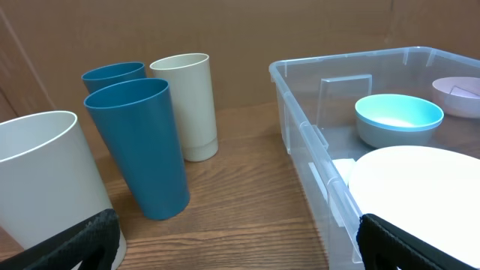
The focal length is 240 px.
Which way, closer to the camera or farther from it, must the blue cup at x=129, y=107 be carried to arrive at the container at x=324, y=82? farther
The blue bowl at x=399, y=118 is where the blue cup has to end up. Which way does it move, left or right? right
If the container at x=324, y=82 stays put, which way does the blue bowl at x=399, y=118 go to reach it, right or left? left
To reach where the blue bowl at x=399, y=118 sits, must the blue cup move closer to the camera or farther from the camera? farther
